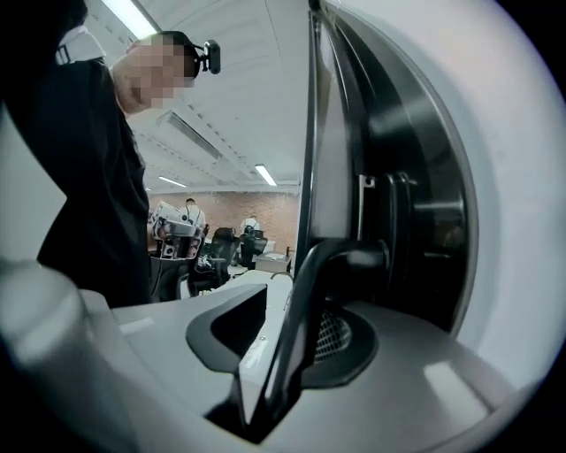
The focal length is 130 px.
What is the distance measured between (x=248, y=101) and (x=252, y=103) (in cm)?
6.1

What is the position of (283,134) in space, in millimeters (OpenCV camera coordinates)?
(-14, -1498, 2024)

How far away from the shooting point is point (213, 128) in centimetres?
191.9

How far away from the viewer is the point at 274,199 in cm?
407.6

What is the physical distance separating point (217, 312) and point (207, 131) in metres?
2.856

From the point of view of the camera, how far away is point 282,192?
4.051 metres

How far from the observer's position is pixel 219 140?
224.8cm

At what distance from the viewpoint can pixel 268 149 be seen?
2.515m

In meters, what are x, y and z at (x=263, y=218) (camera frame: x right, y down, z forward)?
(-0.647, -0.155, 4.039)

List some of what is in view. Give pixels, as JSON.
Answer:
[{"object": "dark lever handle", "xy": [327, 261]}]

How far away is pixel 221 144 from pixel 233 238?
199.2 cm

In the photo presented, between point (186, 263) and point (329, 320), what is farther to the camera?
point (186, 263)

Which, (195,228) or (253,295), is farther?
(195,228)

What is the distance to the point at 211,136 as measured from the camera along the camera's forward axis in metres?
2.059

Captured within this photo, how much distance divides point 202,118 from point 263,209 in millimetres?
2843

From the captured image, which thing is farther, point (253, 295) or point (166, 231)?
point (166, 231)

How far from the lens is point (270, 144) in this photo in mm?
2332

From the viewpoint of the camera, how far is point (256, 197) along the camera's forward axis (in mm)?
4162
